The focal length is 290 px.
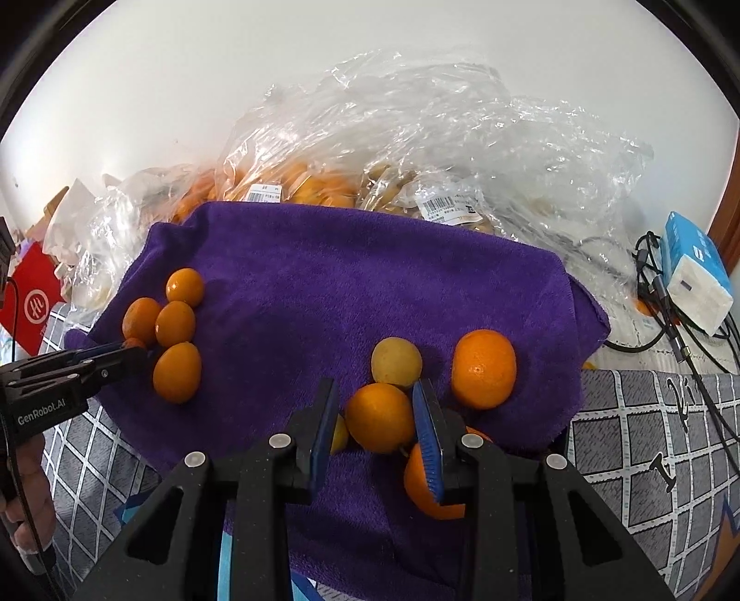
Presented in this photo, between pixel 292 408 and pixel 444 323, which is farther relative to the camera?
pixel 444 323

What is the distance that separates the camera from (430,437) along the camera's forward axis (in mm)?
84

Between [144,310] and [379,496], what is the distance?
0.672 feet

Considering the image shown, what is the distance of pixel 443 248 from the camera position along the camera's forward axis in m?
0.188

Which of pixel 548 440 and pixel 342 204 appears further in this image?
pixel 342 204

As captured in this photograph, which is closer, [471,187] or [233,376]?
[233,376]

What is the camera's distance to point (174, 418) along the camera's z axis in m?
0.140

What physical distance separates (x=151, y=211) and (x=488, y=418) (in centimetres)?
38.6

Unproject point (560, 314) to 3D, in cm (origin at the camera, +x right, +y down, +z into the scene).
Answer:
(10.6, 0.0, 13.9)

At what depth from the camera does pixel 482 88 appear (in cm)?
19.9

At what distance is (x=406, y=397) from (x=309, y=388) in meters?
0.060

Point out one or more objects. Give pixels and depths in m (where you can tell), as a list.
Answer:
- yellow fruit (397, 363): 0.136 m
- small orange (380, 417): 0.113 m
- red packet (33, 296)
- towel (347, 278): 0.205 m

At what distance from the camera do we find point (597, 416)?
0.125 meters

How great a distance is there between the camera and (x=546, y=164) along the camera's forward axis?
19.5 cm

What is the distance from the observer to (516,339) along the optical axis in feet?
0.519

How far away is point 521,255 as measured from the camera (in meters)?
0.167

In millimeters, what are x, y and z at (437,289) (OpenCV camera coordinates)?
(42, -17, 190)

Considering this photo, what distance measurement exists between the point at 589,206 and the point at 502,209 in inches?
4.17
